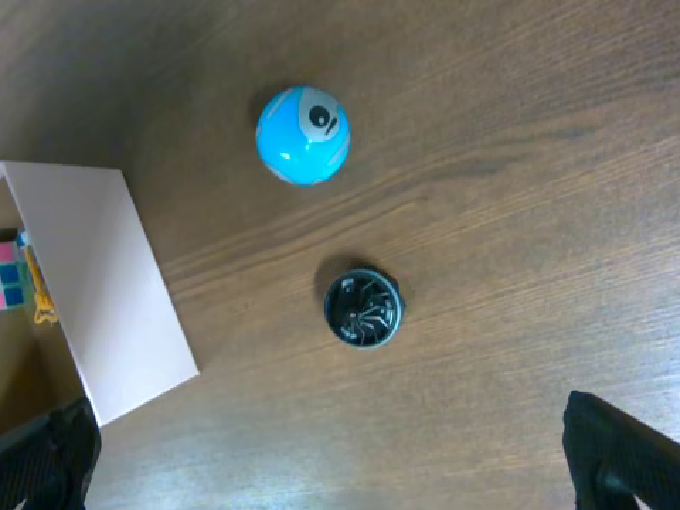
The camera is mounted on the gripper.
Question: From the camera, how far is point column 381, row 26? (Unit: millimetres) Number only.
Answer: 300

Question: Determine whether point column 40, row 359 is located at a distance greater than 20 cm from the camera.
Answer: Yes

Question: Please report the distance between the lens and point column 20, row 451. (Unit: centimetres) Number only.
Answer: 7.2

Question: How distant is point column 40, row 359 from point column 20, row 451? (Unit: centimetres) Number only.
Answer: 45.3

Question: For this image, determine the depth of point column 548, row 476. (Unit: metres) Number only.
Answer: 0.294

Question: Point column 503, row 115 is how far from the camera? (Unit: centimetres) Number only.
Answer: 28.1

